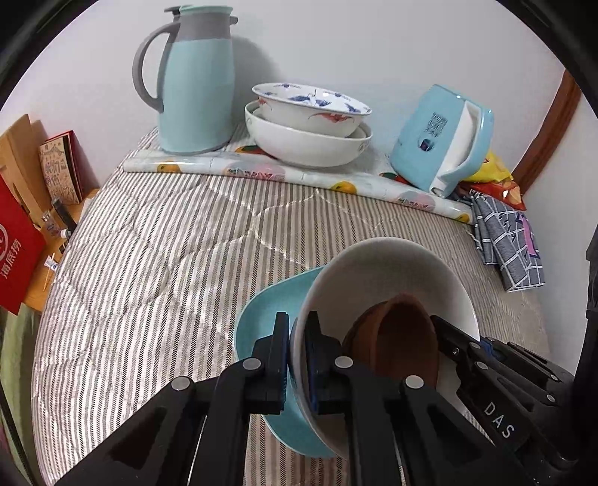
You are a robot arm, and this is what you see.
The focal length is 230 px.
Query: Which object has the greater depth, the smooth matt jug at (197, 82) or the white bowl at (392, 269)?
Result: The smooth matt jug.
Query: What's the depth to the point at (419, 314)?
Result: Roughly 11.9 cm.
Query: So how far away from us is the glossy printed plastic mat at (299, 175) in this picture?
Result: Roughly 28.9 cm.
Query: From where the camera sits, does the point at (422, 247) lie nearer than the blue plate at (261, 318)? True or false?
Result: True.
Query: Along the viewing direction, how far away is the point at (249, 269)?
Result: Roughly 22.4 cm.
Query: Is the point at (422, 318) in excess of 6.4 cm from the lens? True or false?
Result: True.
